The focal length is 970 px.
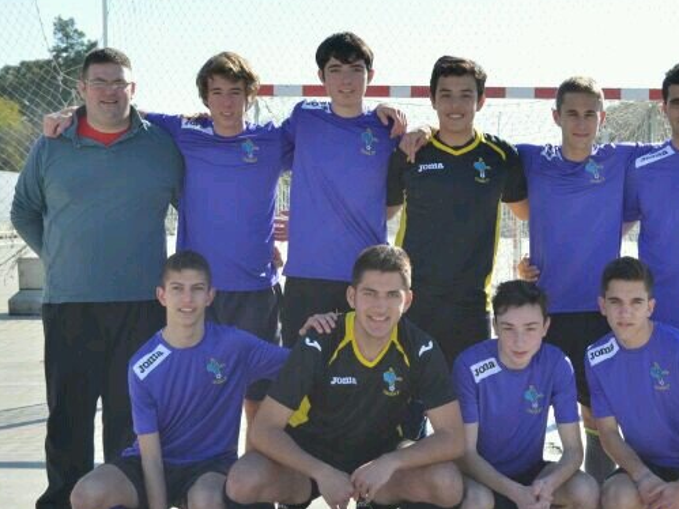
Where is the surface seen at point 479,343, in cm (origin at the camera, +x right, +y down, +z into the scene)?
(59, 37, 404)

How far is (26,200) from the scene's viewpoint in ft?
14.6

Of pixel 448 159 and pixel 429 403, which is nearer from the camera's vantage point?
pixel 429 403

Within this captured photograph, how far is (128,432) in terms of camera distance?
173 inches

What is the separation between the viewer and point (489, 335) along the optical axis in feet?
14.3

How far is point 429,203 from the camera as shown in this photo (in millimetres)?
4355

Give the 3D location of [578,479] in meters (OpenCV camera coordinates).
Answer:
(0.92, 0.87, 3.69)

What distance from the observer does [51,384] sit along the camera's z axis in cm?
434

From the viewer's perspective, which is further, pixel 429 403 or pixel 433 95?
pixel 433 95

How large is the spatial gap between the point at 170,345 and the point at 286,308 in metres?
0.68

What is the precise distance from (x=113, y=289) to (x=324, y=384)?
1130 millimetres

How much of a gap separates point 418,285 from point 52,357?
5.40 ft

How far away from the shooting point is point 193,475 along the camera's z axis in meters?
3.85

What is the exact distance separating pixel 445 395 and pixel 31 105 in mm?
11801

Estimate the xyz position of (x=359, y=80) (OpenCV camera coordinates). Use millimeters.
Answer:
(94, -793, 4461)

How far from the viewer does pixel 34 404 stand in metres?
7.02

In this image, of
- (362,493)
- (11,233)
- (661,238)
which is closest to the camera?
(362,493)

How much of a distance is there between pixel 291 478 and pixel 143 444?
60 cm

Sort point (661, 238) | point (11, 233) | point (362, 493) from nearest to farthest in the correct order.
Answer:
point (362, 493)
point (661, 238)
point (11, 233)

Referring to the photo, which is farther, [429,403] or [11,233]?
[11,233]

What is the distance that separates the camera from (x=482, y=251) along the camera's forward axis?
4.35 m

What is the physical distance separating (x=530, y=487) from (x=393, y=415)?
0.59m

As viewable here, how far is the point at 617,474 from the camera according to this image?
148 inches
